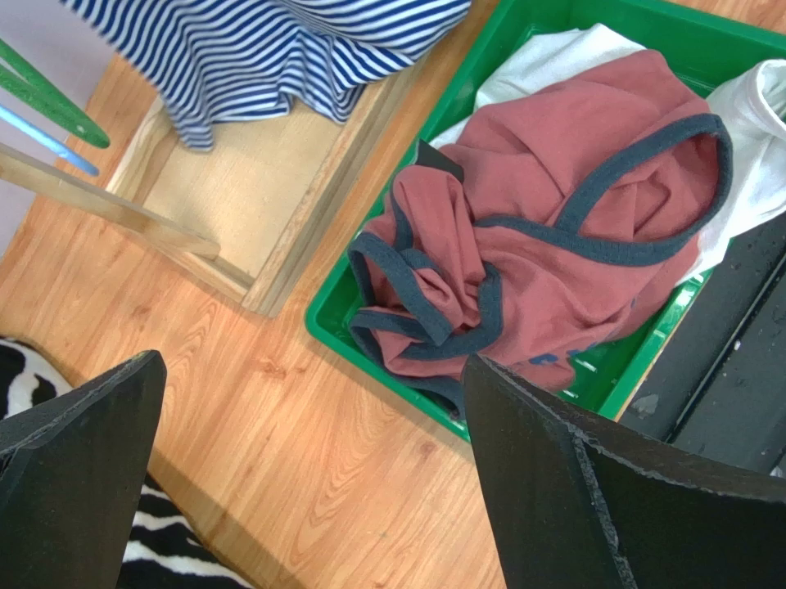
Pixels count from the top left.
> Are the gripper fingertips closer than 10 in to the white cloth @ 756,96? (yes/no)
No.
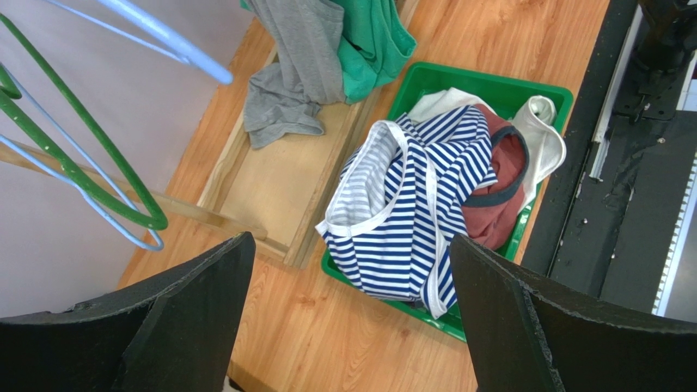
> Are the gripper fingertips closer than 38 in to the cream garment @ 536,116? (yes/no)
Yes.
